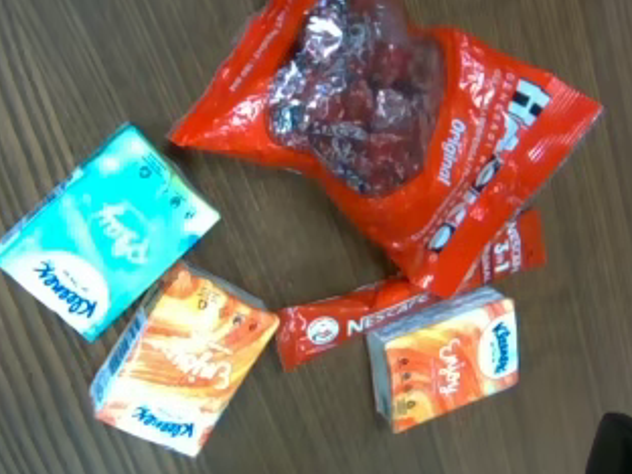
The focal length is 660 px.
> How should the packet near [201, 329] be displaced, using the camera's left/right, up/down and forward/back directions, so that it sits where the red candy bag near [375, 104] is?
2.8 in right, 3.6 in up, 0.4 in back
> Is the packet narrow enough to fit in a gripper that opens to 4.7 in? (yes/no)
yes
